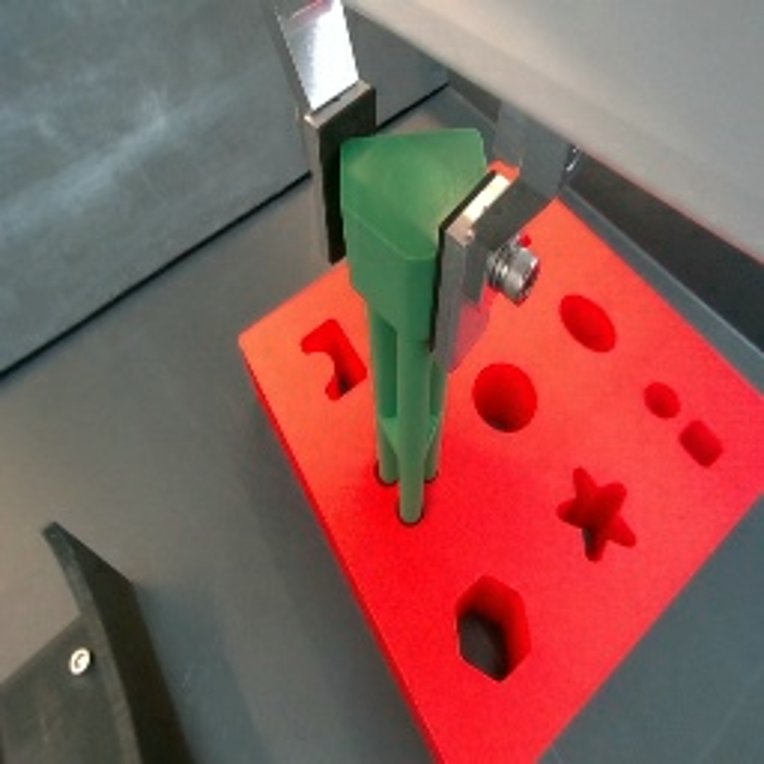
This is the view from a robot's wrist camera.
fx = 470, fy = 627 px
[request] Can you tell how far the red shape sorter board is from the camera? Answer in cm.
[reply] 24.9 cm
